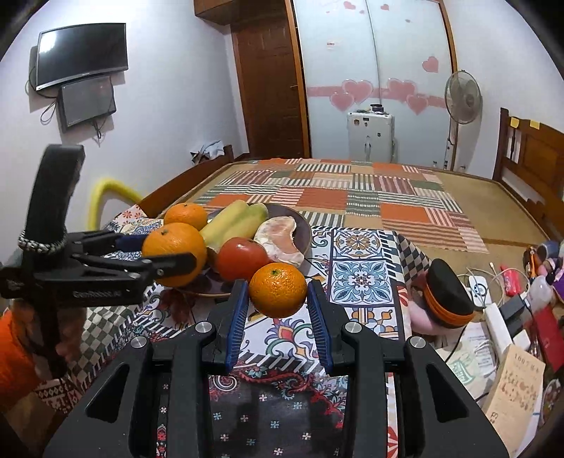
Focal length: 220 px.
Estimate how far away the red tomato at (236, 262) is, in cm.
20.2
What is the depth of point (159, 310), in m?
0.21
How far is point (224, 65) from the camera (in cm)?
210.3
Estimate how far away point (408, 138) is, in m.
1.61
